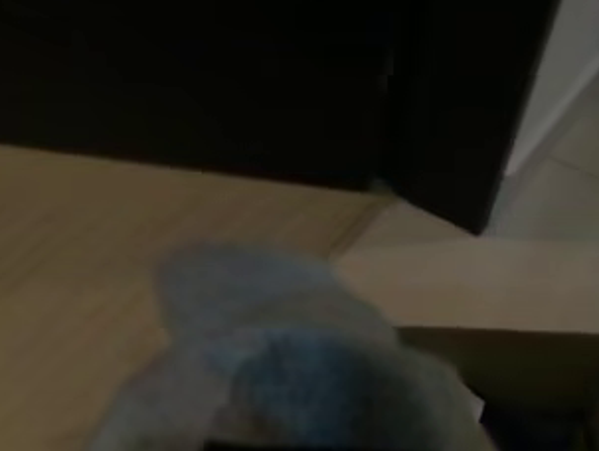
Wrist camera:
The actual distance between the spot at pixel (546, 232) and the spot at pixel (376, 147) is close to 24.0 centimetres.
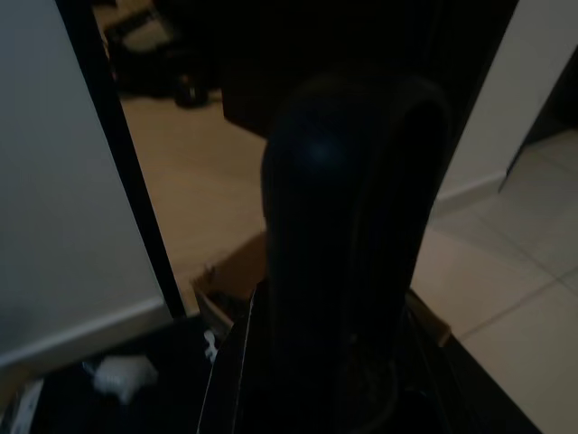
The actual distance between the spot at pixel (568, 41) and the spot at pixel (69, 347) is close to 125.0 centimetres.
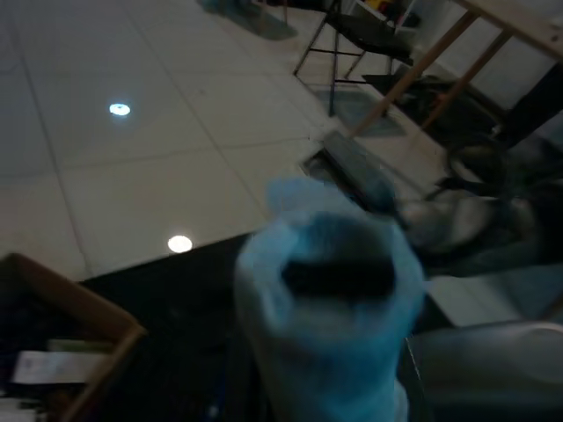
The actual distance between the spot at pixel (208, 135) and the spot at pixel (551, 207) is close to 109.0 centimetres.
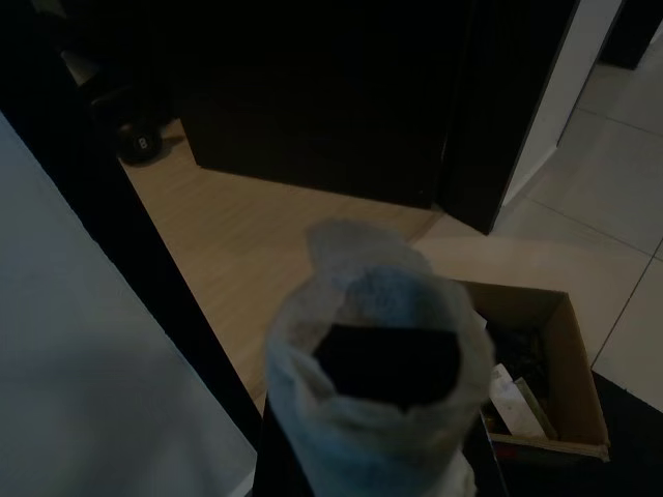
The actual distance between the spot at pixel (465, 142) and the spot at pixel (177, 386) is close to 78.8 centimetres.
